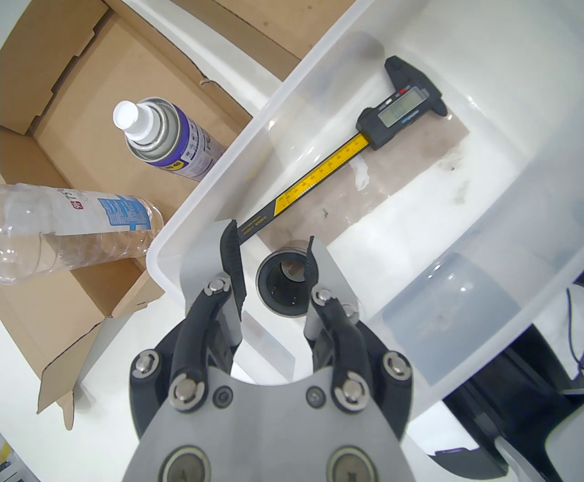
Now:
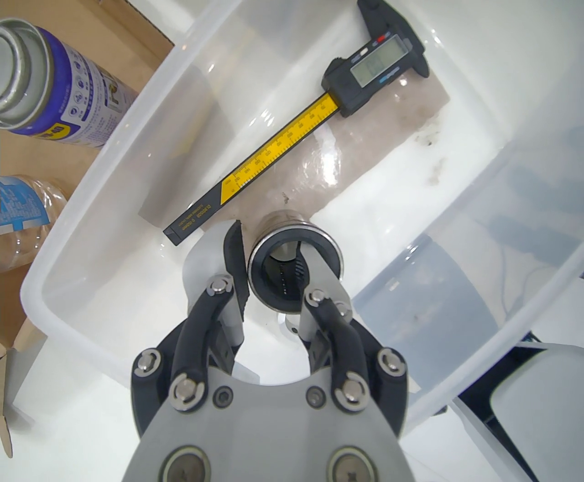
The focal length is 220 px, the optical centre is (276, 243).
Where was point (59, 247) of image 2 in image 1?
[175, 234]
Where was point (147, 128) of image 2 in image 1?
[237, 162]
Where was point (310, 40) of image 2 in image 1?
[345, 96]
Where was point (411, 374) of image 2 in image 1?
[433, 365]
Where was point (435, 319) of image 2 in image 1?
[458, 319]
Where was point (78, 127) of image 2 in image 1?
[187, 163]
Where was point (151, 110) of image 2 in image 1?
[240, 152]
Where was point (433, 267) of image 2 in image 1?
[461, 277]
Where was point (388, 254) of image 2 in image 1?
[419, 266]
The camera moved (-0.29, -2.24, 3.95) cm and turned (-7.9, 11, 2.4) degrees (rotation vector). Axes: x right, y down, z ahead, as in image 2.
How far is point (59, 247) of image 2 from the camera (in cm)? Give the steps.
Match in image 1: (175, 234)
Lens distortion: too large to triangulate
Estimated depth ≈ 8.5 cm
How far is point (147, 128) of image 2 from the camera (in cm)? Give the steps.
Match in image 1: (237, 162)
Lens distortion: small
Without the rotation = (237, 162) rotated by (7.9, -11, -2.4) degrees = (182, 122)
Disparity in x = 182 − 147 = 35 px
Pixels from centre = 182 − 276 = -94 px
Depth = (focal length × move right − pixels from centre × move ahead) / disparity = (220 × (-0.29) − (-94) × 3.95) / 35 = (-63.8 − (-371.3)) / 35 = 307.5 / 35 = 8.8 cm
